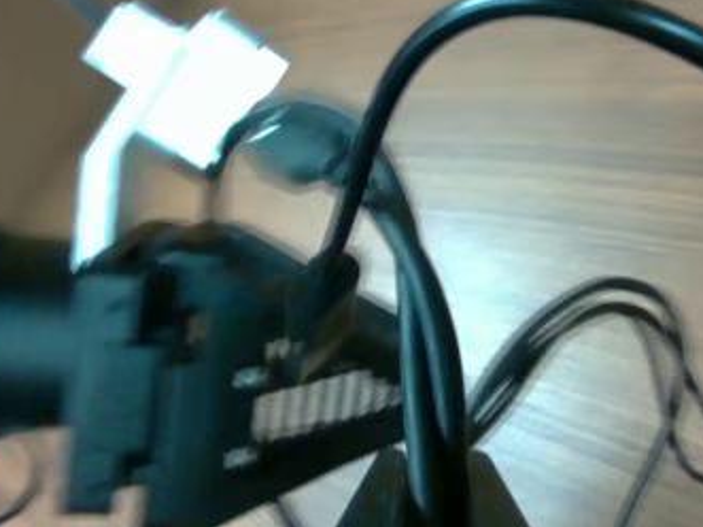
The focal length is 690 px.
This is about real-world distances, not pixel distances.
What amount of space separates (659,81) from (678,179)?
0.258ft

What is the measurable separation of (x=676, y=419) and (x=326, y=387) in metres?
0.212

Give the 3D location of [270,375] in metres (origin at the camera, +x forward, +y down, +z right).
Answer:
(0.185, 0.029, -0.020)

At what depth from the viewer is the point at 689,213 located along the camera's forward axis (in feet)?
1.191

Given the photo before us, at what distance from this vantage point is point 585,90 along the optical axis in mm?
449

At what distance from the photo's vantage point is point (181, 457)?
17.3 centimetres

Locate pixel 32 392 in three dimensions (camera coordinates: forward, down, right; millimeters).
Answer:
(192, 33, -82)

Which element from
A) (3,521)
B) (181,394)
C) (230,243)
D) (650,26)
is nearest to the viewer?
(650,26)

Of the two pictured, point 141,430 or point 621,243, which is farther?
point 621,243

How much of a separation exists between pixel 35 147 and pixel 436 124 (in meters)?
0.609

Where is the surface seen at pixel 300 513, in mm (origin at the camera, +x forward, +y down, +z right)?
(437, 153, -29)

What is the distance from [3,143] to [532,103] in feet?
2.274

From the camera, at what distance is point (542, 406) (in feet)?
1.208

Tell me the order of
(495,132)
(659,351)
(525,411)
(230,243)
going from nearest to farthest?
(230,243)
(659,351)
(525,411)
(495,132)

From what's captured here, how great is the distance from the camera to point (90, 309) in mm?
176

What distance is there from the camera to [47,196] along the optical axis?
887 millimetres

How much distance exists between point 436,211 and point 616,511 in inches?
9.18

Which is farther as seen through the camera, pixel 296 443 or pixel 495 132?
pixel 495 132

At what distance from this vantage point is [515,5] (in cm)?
9.1

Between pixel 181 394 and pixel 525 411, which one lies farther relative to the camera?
pixel 525 411

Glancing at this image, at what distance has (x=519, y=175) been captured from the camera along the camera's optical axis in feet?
1.475

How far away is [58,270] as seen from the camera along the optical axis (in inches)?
7.90

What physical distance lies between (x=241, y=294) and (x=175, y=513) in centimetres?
5.4
